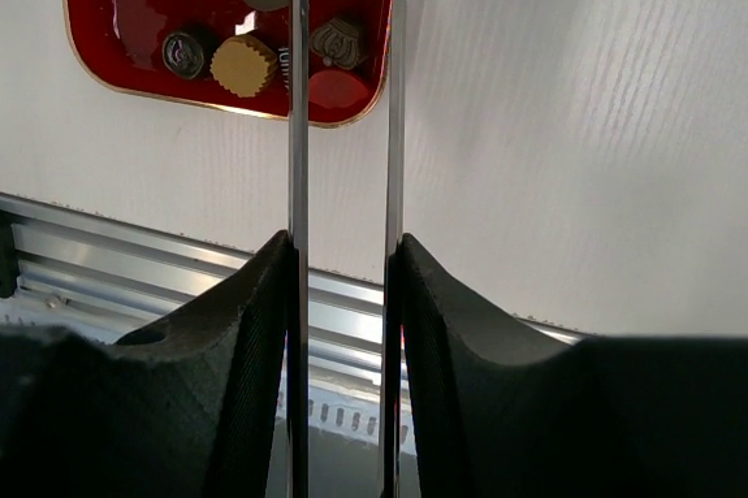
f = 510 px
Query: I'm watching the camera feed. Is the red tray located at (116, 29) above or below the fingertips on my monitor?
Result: above
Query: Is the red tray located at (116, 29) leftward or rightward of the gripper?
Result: left
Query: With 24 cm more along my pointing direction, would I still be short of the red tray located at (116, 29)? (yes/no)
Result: no
